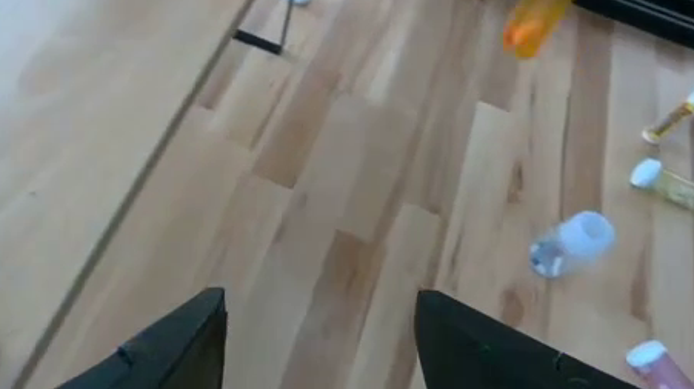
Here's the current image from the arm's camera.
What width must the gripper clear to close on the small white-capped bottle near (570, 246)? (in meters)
0.036 meters.
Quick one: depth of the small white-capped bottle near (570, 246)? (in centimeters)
37.3 centimeters.
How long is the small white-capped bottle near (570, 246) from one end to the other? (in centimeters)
6.6 centimeters.
